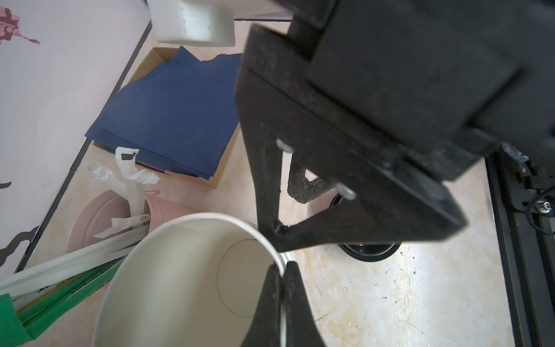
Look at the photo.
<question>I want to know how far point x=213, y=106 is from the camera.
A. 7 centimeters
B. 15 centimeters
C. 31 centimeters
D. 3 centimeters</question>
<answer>C</answer>
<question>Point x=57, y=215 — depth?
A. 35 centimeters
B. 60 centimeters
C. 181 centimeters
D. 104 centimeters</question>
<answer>A</answer>
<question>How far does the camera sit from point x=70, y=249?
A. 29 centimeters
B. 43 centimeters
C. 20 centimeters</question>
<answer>C</answer>
